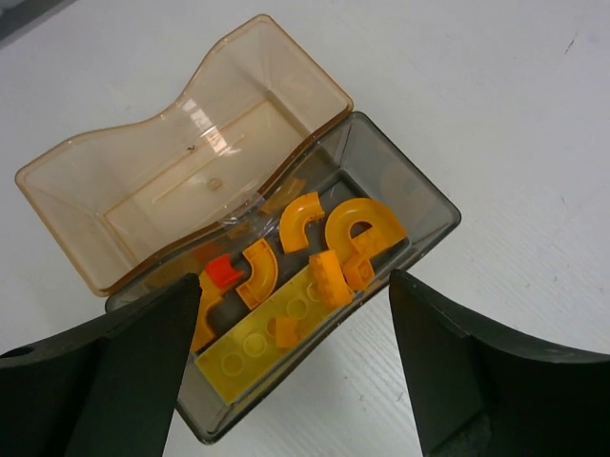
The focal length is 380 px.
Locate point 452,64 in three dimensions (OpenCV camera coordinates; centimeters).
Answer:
(11.2, -12.9, 28.8)

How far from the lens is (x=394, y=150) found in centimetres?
19.5

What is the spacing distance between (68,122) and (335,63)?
19.6 cm

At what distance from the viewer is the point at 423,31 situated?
0.295 meters

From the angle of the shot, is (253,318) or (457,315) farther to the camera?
(253,318)

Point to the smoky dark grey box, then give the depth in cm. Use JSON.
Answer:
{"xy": [405, 204], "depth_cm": 21.9}

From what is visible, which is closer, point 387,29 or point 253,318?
point 253,318

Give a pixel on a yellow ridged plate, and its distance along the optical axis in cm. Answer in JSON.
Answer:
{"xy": [250, 355], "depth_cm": 21.3}

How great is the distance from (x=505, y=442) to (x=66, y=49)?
34.5cm

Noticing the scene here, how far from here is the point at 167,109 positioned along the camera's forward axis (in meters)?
0.221

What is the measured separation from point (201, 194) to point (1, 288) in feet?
0.441

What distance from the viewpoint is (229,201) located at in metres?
0.250

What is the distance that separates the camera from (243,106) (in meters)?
0.269

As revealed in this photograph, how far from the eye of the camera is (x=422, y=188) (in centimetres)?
19.4

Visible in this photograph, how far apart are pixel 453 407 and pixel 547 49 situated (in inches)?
12.70

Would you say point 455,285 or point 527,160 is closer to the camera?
point 455,285

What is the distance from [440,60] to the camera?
0.288 m

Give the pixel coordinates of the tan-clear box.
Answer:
(176, 186)

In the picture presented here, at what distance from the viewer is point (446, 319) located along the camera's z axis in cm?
9.3

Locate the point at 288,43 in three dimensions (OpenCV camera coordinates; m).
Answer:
(-0.010, -0.105, 0.209)
